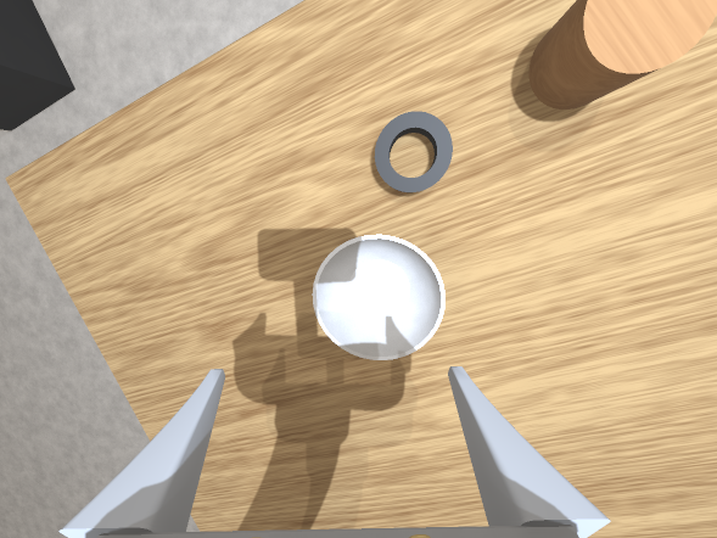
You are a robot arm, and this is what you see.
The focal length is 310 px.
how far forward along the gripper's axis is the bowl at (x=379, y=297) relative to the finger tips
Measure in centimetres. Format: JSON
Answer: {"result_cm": 11.9}
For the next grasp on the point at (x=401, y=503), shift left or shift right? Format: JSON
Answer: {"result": "right"}
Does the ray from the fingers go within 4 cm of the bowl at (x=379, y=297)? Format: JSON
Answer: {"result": false}
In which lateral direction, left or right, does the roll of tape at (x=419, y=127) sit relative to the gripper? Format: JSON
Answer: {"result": "right"}
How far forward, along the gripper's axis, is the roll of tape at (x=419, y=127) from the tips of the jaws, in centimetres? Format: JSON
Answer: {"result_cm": 14.7}
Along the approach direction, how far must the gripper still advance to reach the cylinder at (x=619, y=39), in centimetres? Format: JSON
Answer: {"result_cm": 10.0}
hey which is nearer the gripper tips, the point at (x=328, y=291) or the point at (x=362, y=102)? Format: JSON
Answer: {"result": "point at (x=328, y=291)"}
